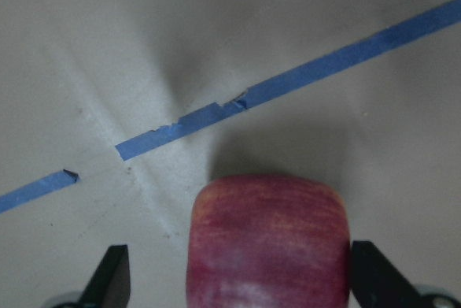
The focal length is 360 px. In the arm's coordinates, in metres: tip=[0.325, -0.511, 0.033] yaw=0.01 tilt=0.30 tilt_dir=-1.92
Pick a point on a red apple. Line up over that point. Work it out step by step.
Red apple: at (269, 244)
Going straight down, the gripper lands at: (238, 253)
Offset right in the image ≈ 0.013 m
Offset up in the image ≈ 0.014 m
Image right, in the arm's axes = (cos(yaw), sin(yaw)) = (cos(0.01), sin(0.01)) = (1.000, 0.010)
Image up, in the arm's axes = (-sin(yaw), cos(yaw)) = (-0.010, 1.000)
Move = offset right · image right + offset up · image up = 0.013 · (1.000, 0.010) + 0.014 · (-0.010, 1.000) = (0.013, 0.014) m
Target = tip + move = (0.325, -0.511) + (0.013, 0.014) = (0.338, -0.497) m
Length of the move = √(0.013² + 0.014²) = 0.019 m
Lined up before moving (within 0.02 m)? 0.019 < 0.02, so yes
